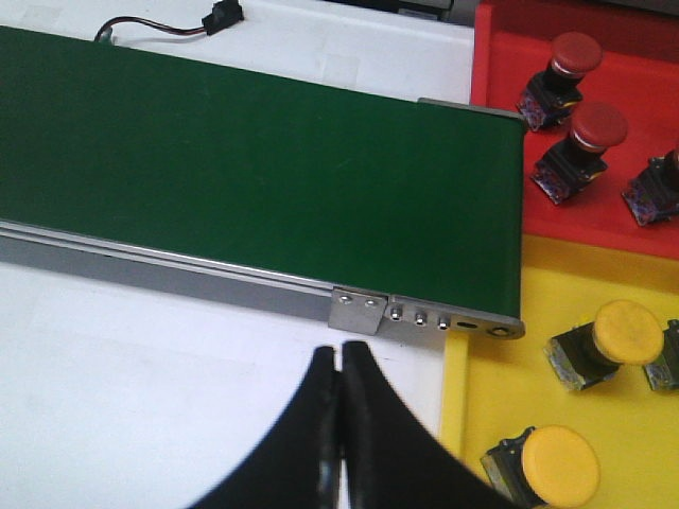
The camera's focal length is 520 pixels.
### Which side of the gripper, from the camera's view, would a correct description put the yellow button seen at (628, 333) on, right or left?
right

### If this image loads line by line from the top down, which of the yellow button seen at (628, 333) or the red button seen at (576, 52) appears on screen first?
the red button

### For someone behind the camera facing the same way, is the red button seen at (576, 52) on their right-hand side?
yes

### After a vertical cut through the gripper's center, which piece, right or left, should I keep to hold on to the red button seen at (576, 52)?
right

